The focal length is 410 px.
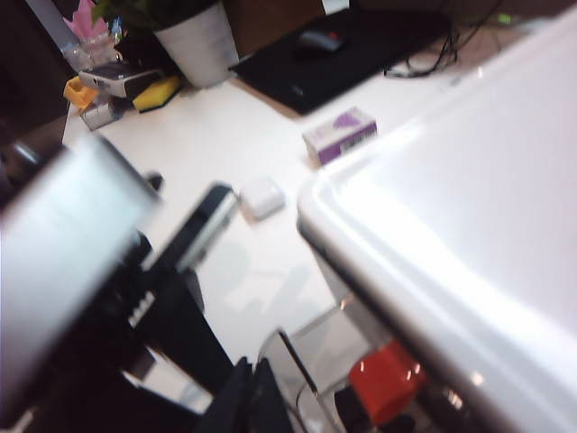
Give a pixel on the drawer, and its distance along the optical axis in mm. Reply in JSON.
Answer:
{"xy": [469, 234], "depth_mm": 110}

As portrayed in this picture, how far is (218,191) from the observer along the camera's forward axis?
0.219 metres

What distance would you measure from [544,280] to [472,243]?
0.063 feet

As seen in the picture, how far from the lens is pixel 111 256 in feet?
0.371

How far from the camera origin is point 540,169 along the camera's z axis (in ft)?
0.387

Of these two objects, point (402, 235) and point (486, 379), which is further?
point (402, 235)

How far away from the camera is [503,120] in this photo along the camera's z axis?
14.1cm

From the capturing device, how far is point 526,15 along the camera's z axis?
0.524 meters

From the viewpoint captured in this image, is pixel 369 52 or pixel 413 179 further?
pixel 369 52

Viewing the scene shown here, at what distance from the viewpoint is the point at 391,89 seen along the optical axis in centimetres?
56.9

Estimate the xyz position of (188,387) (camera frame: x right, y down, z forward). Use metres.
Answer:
(-0.078, 0.129, 0.308)

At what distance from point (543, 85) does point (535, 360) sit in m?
0.109

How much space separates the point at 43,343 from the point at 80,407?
0.058 meters

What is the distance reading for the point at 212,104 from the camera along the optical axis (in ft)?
2.668

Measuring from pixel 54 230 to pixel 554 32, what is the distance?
7.87 inches

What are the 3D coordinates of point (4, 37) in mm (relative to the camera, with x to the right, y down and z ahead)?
(-1381, -850, 1949)

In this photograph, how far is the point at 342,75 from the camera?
0.612 m

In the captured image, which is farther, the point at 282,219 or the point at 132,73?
the point at 132,73
